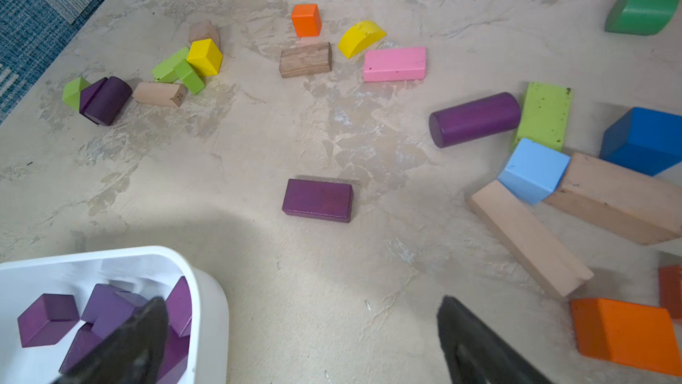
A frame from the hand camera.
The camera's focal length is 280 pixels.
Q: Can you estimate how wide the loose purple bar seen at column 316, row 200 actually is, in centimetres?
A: 3.4 centimetres.
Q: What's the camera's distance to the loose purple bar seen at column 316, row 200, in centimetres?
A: 24.0 centimetres.
